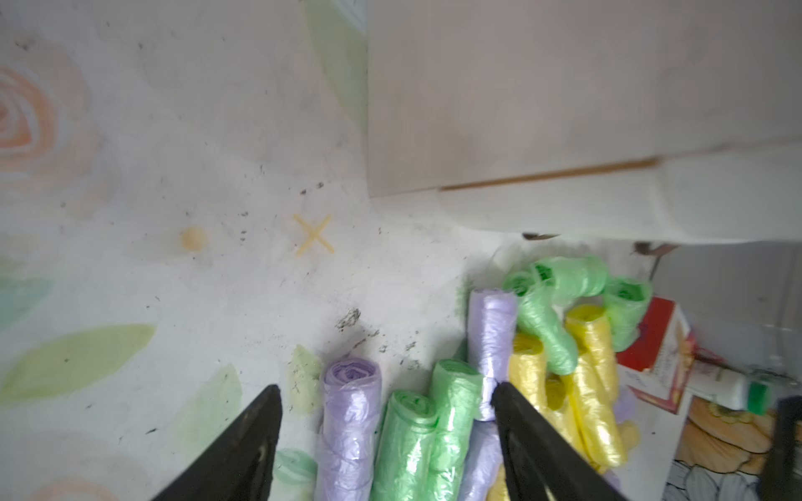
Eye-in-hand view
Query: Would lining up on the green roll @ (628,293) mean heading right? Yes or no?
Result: yes
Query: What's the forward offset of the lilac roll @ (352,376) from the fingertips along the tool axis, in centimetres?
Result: 6.2 centimetres
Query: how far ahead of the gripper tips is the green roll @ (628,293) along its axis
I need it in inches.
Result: 7.1 inches
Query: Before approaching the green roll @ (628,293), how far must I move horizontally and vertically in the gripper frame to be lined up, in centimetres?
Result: right by 24.9 centimetres; down by 9.1 centimetres
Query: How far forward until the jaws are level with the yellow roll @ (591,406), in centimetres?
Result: 12.3 centimetres
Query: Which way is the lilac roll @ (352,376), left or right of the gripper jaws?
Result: left
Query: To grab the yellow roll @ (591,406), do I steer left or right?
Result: right
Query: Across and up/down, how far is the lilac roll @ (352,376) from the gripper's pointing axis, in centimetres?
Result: left by 2.6 centimetres; down by 6.4 centimetres
